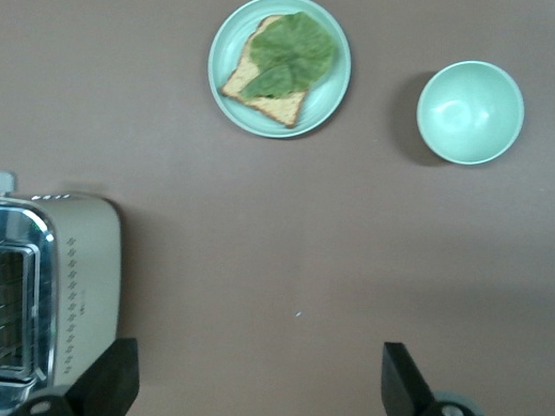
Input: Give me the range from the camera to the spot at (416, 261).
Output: Approx. 60.6 cm
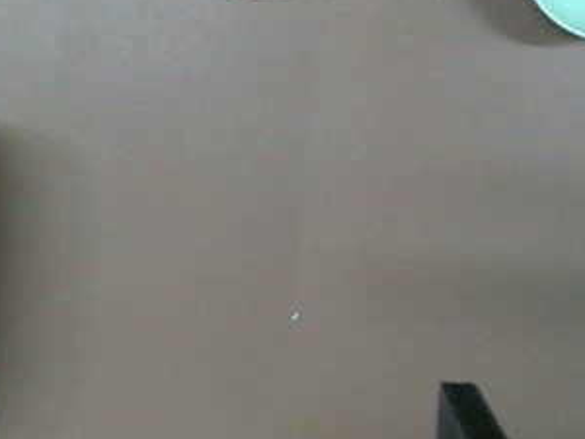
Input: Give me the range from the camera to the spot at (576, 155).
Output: Approx. 60.4 cm
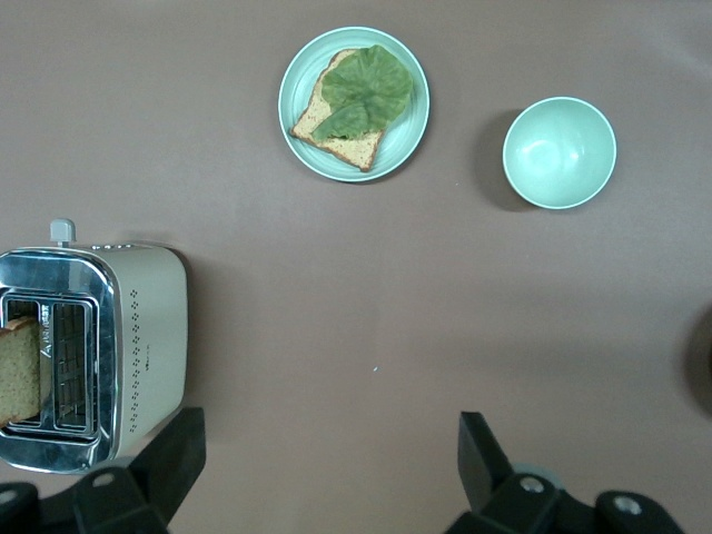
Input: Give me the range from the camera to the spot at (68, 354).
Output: Approx. 48.3 cm
